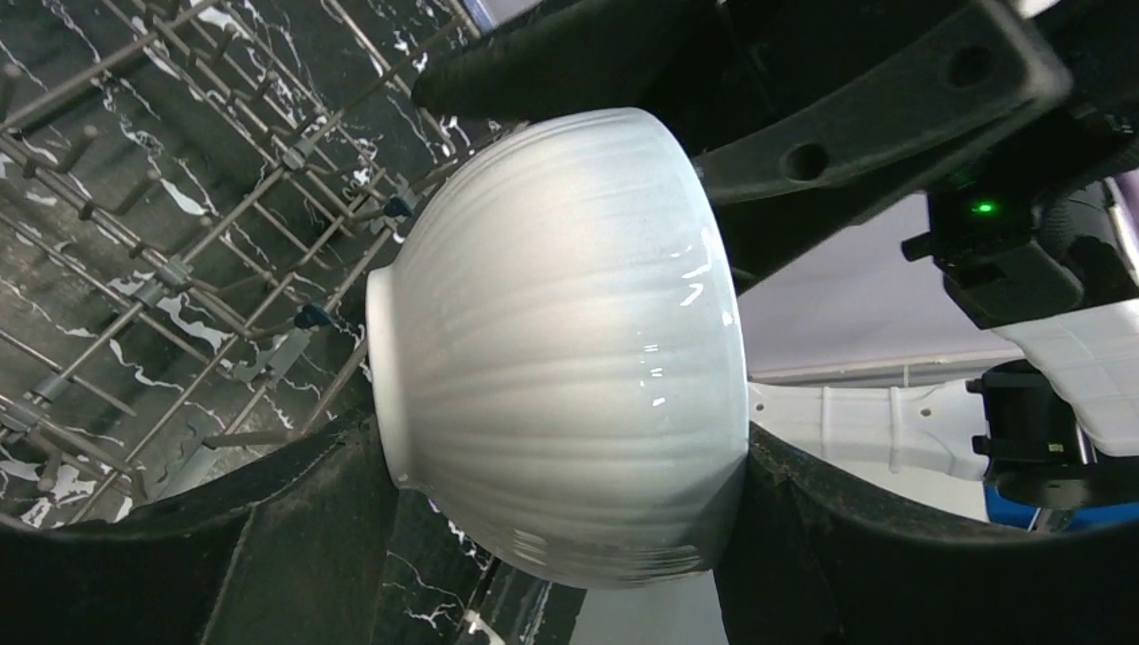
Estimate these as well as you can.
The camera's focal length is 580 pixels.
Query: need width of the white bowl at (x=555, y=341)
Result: Somewhere near 7.1cm.
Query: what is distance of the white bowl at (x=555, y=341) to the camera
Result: About 9.9cm.
